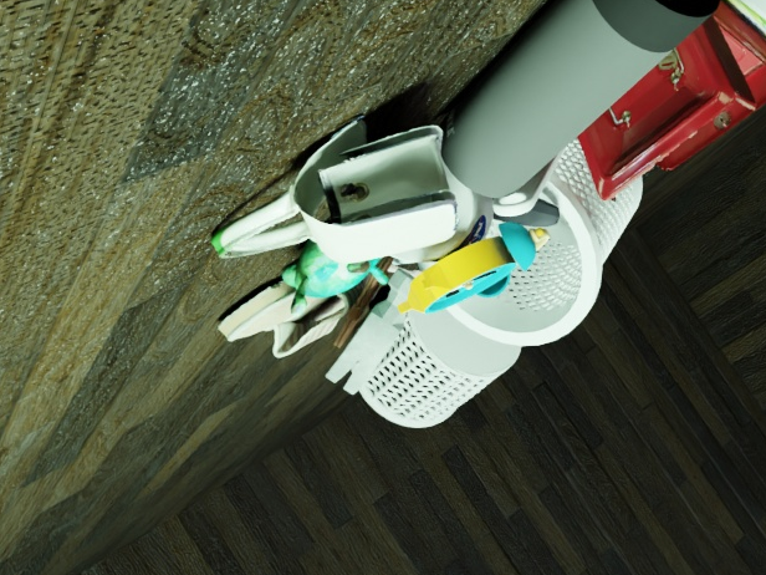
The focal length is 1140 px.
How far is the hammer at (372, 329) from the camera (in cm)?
123.5
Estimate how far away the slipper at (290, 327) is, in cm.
116.8
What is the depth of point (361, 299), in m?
1.159
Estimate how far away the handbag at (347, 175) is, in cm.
82.0
